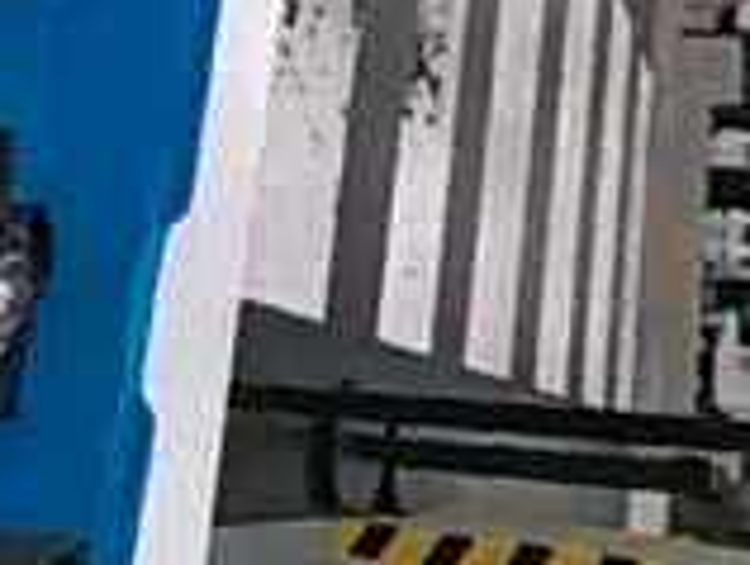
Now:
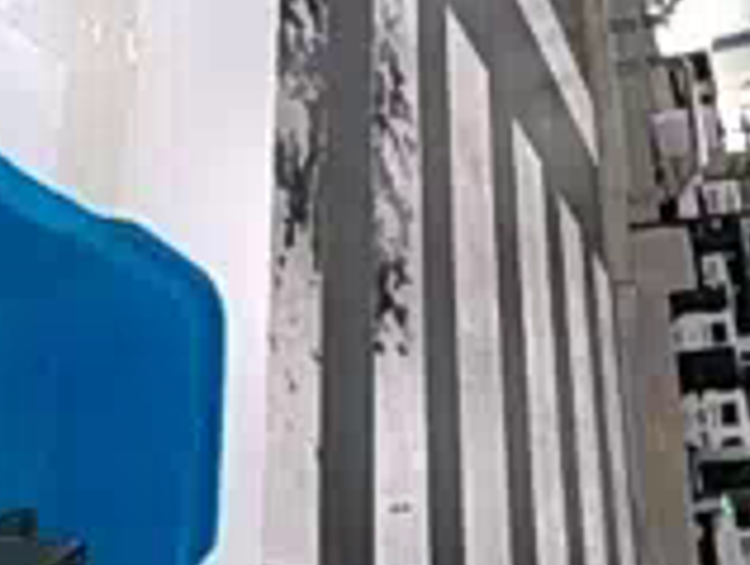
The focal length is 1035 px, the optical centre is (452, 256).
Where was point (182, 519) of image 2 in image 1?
[156, 184]
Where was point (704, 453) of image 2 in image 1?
[719, 269]
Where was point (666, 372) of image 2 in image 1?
[695, 184]
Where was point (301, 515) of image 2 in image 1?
[312, 264]
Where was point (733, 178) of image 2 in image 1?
out of view
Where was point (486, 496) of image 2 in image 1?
[497, 275]
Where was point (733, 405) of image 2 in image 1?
out of view
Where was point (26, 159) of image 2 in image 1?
out of view
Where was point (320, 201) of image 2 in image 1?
out of view
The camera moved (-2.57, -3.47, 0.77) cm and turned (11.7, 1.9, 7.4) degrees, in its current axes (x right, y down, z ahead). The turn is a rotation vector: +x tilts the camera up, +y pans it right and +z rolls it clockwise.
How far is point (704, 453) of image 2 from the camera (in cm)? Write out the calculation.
In image 1: (719, 269)
Lens distortion: small
Without the rotation = (719, 269) rotated by (-11.7, -1.9, -7.4) degrees = (701, 449)
Parallax in y = 449 − 453 = -4 px, too small to triangulate
Depth ≈ 966.5 cm
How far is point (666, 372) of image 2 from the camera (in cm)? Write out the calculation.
In image 1: (695, 184)
Lens distortion: small
Without the rotation = (695, 184) rotated by (-11.7, -1.9, -7.4) degrees = (662, 367)
Parallax in y = 367 − 372 = -5 px, too small to triangulate
Depth ≈ 779.3 cm
